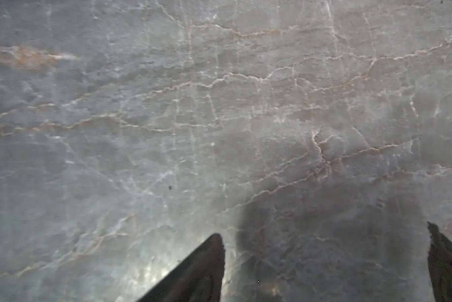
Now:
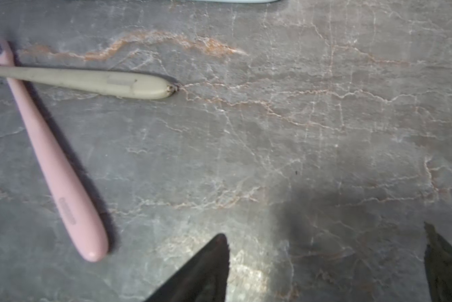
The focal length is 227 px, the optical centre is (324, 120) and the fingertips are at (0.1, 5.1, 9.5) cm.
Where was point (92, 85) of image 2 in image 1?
out of view
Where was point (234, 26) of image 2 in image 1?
[52, 24]
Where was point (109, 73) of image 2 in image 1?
out of view
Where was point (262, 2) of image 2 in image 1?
out of view
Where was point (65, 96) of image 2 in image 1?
out of view
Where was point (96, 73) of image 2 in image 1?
out of view
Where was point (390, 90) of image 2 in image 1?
[264, 66]
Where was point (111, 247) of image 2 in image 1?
out of view
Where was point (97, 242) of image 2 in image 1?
out of view
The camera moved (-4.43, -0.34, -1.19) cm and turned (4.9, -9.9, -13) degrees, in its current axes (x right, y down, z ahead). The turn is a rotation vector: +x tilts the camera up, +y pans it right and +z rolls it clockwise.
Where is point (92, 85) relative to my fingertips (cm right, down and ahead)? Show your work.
Match in image 1: out of view, so can't triangulate
Estimated depth ≈ 15.0 cm
Right of the camera ≈ -15.4 cm
Down from the camera ≈ -2.1 cm
From the fingertips = (right, down, depth) - fingertips = (-15.4, -2.1, 15.0) - (0.1, 5.1, 9.5) = (-15.5, -7.2, 5.5) cm
Between the fingers? no
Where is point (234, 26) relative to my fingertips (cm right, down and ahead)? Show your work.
Match in image 1: (52, 24)
Lens distortion: small
Without the rotation = (52, 24) rotated by (-4.9, 9.9, 13) degrees = (159, 15)
Shift in x = 159 - 234 = -75 px
Pixels from centre = 159 - 324 = -165 px
Depth = (focal length × move right - pixels from centre × move ahead) / shift = (227 × (-4.43) - (-165) × (-1.19)) / (-75) = (-1005.61 - 196.35) / (-75) = -1201.96 / (-75) = 16.0 cm
Right of the camera ≈ -6.4 cm
Down from the camera ≈ -6.2 cm
From the fingertips = (right, down, depth) - fingertips = (-6.4, -6.2, 16.0) - (0.1, 5.1, 9.5) = (-6.5, -11.3, 6.5) cm
Between the fingers? no
